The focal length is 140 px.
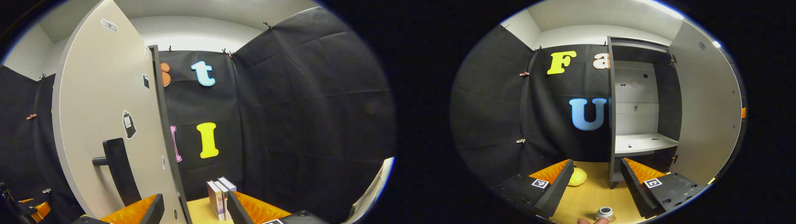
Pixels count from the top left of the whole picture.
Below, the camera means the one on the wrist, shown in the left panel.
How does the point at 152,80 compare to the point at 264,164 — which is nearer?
the point at 152,80

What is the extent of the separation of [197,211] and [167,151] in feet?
1.872

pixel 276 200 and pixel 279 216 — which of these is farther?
pixel 276 200

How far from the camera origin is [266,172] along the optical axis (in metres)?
0.854

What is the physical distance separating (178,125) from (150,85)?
2.125 feet

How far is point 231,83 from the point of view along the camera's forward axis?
3.947 ft

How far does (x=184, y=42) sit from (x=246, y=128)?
1.059 metres

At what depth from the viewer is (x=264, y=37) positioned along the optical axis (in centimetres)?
78.2

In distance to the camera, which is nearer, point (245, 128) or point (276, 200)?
point (276, 200)

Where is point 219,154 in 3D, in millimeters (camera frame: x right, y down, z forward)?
(168, 378, 1057)

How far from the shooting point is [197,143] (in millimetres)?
1021

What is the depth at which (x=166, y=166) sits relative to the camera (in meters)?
0.362

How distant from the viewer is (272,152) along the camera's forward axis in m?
0.831

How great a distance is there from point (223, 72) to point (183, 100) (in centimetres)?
48.8

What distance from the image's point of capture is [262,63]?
86.5 cm

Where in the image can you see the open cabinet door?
[107, 116]

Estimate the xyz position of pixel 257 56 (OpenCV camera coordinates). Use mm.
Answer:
(436, -484, 897)

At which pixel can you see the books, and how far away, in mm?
(218,198), 527 mm

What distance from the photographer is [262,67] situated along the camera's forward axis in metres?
0.875
